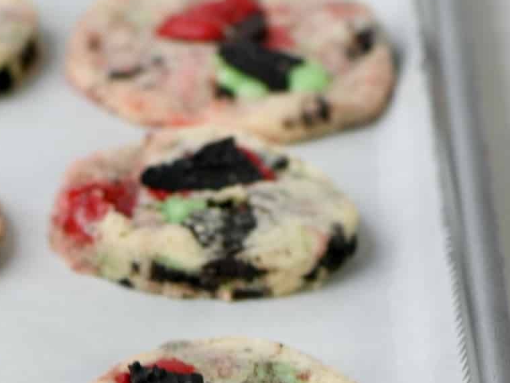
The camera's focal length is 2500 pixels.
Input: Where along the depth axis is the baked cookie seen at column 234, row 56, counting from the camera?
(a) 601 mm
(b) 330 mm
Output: a
